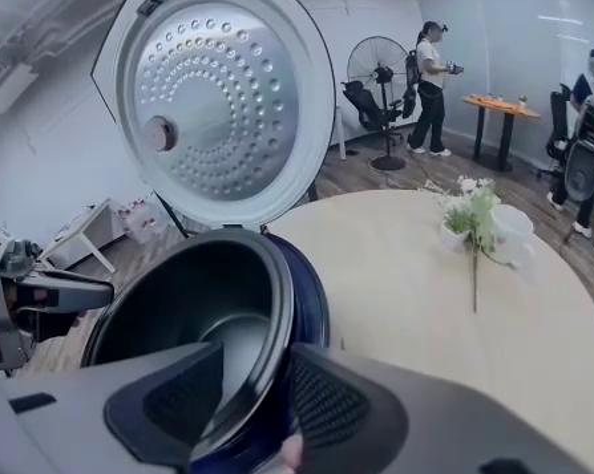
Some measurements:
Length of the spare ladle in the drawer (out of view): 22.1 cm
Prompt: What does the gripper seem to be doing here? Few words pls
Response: Handling a rice cooker

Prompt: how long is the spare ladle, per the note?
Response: 22.1 cm

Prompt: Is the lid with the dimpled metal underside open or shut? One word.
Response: Open

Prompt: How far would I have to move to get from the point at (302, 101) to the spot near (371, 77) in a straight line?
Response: 251.4 cm.

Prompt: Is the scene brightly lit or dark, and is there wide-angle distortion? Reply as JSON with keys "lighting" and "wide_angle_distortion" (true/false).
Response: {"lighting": "bright", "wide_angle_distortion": true}

